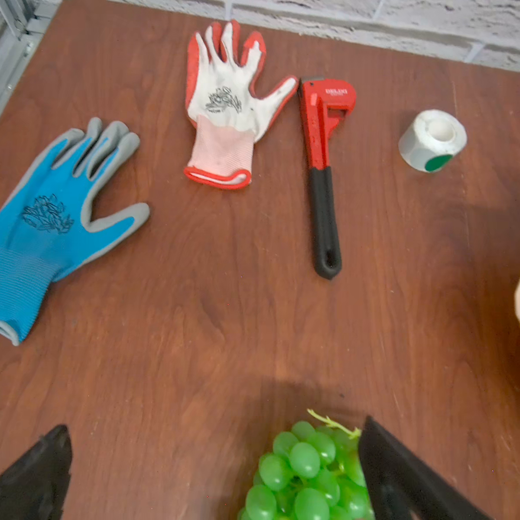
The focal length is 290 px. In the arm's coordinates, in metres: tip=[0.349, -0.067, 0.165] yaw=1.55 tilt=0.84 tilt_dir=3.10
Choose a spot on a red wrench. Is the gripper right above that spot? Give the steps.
Red wrench: pixel (320, 180)
Going straight down, the gripper lands at: (207, 413)
Error right in the picture ≈ 0.111 m
Error up in the picture ≈ 0.198 m
Picture right, in the arm's axes = (cos(yaw), sin(yaw)) = (cos(1.55), sin(1.55)) = (0.021, 1.000)
Picture up, in the arm's axes = (-sin(yaw), cos(yaw)) = (-1.000, 0.021)
Move = error right * picture right + error up * picture up = 0.111 * (0.021, 1.000) + 0.198 * (-1.000, 0.021) = (-0.196, 0.115) m
New position = tip + move = (0.349, -0.067) + (-0.196, 0.115) = (0.153, 0.048) m
Distance to move = sqrt((-0.196)^2 + 0.115^2) = 0.227 m
Lined up (within 0.02 m)? 0.227 >= 0.02, so no
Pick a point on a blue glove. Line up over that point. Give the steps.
Blue glove: pixel (42, 225)
Going straight down, the gripper lands at: (207, 413)
Error right in the picture ≈ -0.155 m
Error up in the picture ≈ 0.150 m
Picture right, in the arm's axes = (cos(yaw), sin(yaw)) = (cos(1.55), sin(1.55)) = (0.021, 1.000)
Picture up, in the arm's axes = (-sin(yaw), cos(yaw)) = (-1.000, 0.021)
Move = error right * picture right + error up * picture up = -0.155 * (0.021, 1.000) + 0.150 * (-1.000, 0.021) = (-0.153, -0.152) m
New position = tip + move = (0.349, -0.067) + (-0.153, -0.152) = (0.196, -0.219) m
Distance to move = sqrt((-0.153)^2 + (-0.152)^2) = 0.216 m
Lined up to begin with (within 0.02 m)? 0.216 >= 0.02, so no
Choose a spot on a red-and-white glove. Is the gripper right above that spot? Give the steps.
Red-and-white glove: pixel (226, 107)
Going straight down, the gripper lands at: (207, 413)
Error right in the picture ≈ 0.018 m
Error up in the picture ≈ 0.288 m
Picture right, in the arm's axes = (cos(yaw), sin(yaw)) = (cos(1.55), sin(1.55)) = (0.021, 1.000)
Picture up, in the arm's axes = (-sin(yaw), cos(yaw)) = (-1.000, 0.021)
Move = error right * picture right + error up * picture up = 0.018 * (0.021, 1.000) + 0.288 * (-1.000, 0.021) = (-0.288, 0.024) m
New position = tip + move = (0.349, -0.067) + (-0.288, 0.024) = (0.061, -0.043) m
Distance to move = sqrt((-0.288)^2 + 0.024^2) = 0.289 m
Lined up (within 0.02 m)? 0.289 >= 0.02, so no
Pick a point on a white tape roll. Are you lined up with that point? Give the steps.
White tape roll: pixel (431, 140)
Going straight down, the gripper lands at: (207, 413)
Error right in the picture ≈ 0.224 m
Error up in the picture ≈ 0.236 m
Picture right, in the arm's axes = (cos(yaw), sin(yaw)) = (cos(1.55), sin(1.55)) = (0.021, 1.000)
Picture up, in the arm's axes = (-sin(yaw), cos(yaw)) = (-1.000, 0.021)
Move = error right * picture right + error up * picture up = 0.224 * (0.021, 1.000) + 0.236 * (-1.000, 0.021) = (-0.231, 0.229) m
New position = tip + move = (0.349, -0.067) + (-0.231, 0.229) = (0.118, 0.162) m
Distance to move = sqrt((-0.231)^2 + 0.229^2) = 0.325 m
Lined up (within 0.02 m)? 0.325 >= 0.02, so no
